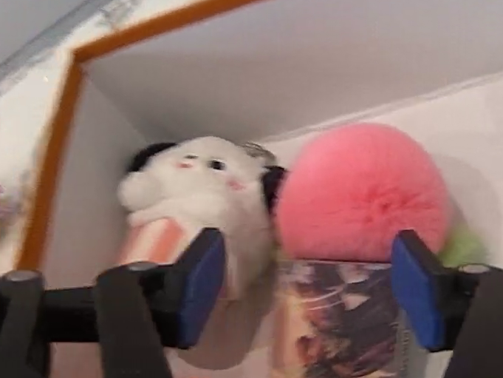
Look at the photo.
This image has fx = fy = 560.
I need to know whether the fluffy pink pom-pom is narrow enough for fingers that open to 11 cm. Is it? Reply YES or NO. YES
right or left: to end up in the horizontal centre of the frame, which way does the fluffy pink pom-pom move? Left
